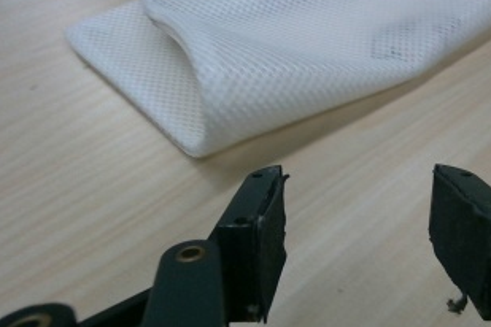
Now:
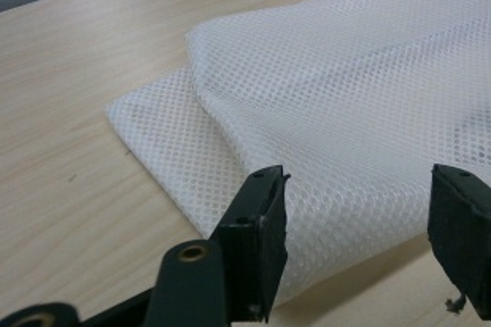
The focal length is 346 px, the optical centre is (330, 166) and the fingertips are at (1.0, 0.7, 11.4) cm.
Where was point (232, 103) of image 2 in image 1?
[182, 15]
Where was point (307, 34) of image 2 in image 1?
out of view
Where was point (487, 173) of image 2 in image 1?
[395, 65]
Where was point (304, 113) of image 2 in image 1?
[246, 26]
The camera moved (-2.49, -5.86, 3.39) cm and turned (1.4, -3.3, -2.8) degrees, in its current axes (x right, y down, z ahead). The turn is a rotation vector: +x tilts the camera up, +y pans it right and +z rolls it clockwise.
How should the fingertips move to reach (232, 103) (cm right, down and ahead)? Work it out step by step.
In image 1: (182, 15)
Lens distortion: small
Without the rotation = (182, 15) rotated by (-1.4, 3.3, 2.8) degrees = (213, 22)
Disparity in y = 22 - 103 = -81 px
Pixels from centre = 22 - 166 = -144 px
Depth = (focal length × move down - pixels from centre × move ahead) / disparity = (346 × (-5.86) - (-144) × 3.39) / (-81) = (-2027.56 - (-488.16)) / (-81) = -1539.4 / (-81) = 19.0 cm
Right of the camera = (x - centre x) × depth / focal length = (232 - 330) × 19.0 / 346 = -5.4 cm
Down from the camera = (y - centre y) × depth / focal length = (103 - 166) × 19.0 / 346 = -3.5 cm
From the fingertips = (right, down, depth) - fingertips = (-5.4, -3.5, 19.0) - (1.0, 0.7, 11.4) = (-6.4, -4.2, 7.6) cm
Between the fingers? no
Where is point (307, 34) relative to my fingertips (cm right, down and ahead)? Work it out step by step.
In image 1: out of view, so can't triangulate
Depth ≈ 24.1 cm
Right of the camera = (x - centre x) × depth / focal length = (307 - 330) × 24.1 / 346 = -1.6 cm
Down from the camera = (y - centre y) × depth / focal length = (34 - 166) × 24.1 / 346 = -9.2 cm
From the fingertips = (right, down, depth) - fingertips = (-1.6, -9.2, 24.1) - (1.0, 0.7, 11.4) = (-2.6, -9.9, 12.7) cm
Between the fingers? no
